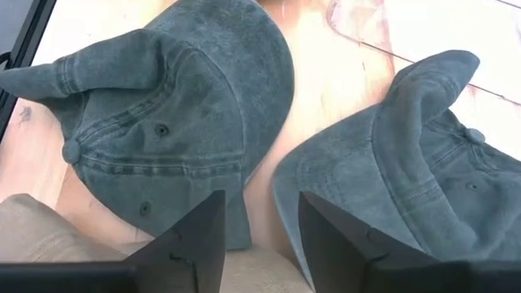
**A person stands across from the camera looking straight at it. To that person, is the grey hat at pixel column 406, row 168 on the right or left side of the top button at pixel column 71, row 150?**
left

**In image coordinates where x increases rightward, what sign, negative or positive, does the horizontal displacement from the top button at pixel column 71, row 150 to the grey hat have?**
positive

